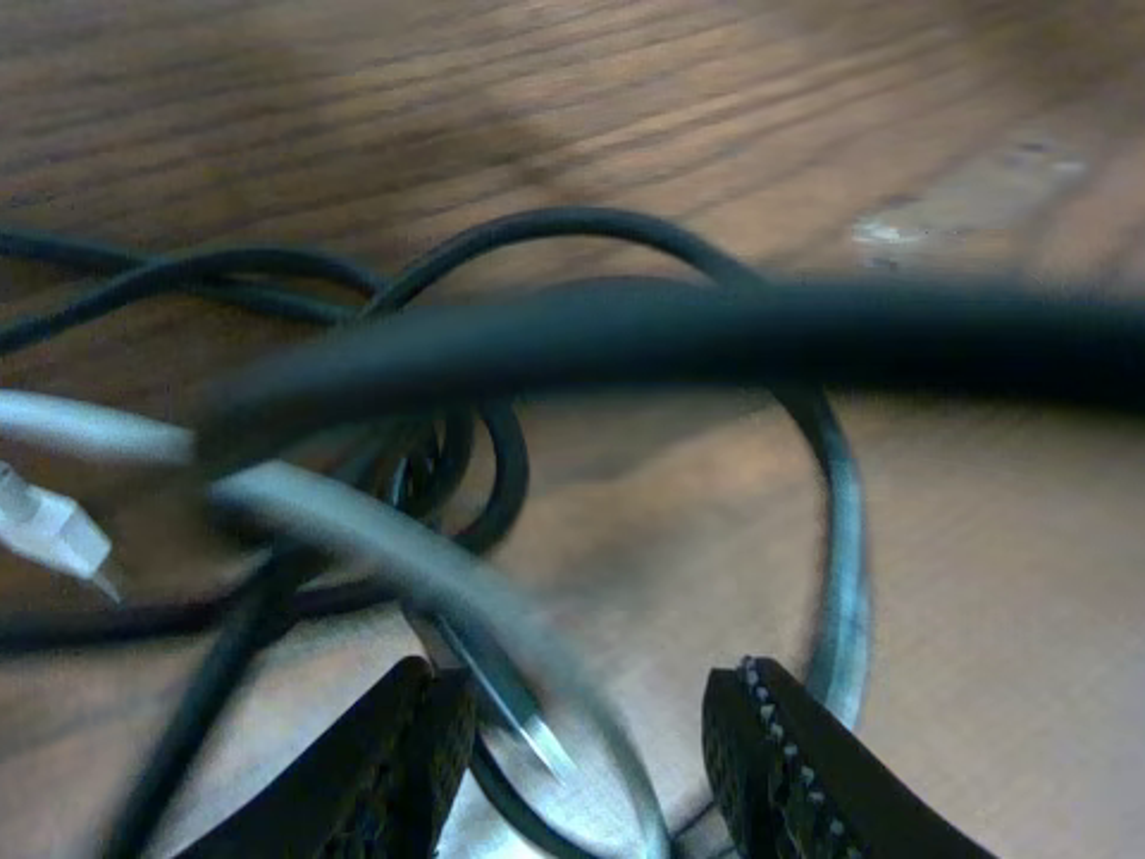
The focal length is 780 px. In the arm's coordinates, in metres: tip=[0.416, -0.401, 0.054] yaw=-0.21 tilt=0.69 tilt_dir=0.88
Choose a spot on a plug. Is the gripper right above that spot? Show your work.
Plug: pixel (36, 521)
Going straight down, the gripper lands at: (479, 646)
Offset right in the picture ≈ -0.073 m
Offset up in the picture ≈ 0.022 m
Picture right, in the arm's axes = (cos(yaw), sin(yaw)) = (cos(-0.21), sin(-0.21)) = (0.978, -0.208)
Picture up, in the arm's axes = (-sin(yaw), cos(yaw)) = (0.208, 0.978)
Move = offset right × picture right + offset up × picture up = -0.073 × (0.978, -0.208) + 0.022 × (0.208, 0.978) = (-0.067, 0.037) m
Goal = tip + move = (0.416, -0.401) + (-0.067, 0.037) = (0.349, -0.364) m
Length of the move = √((-0.067)² + 0.037²) = 0.077 m
Lined up (within 0.02 m)? 0.077 ≥ 0.02, so no
